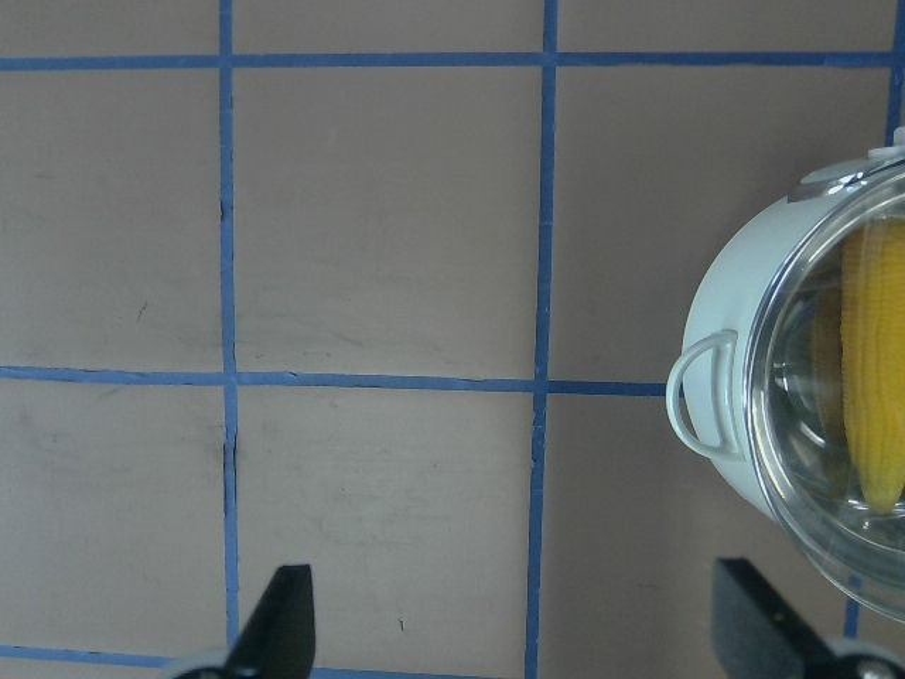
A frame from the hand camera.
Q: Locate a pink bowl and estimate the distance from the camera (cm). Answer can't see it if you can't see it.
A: can't see it
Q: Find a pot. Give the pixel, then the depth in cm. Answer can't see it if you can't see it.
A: (x=721, y=296), 39.9 cm
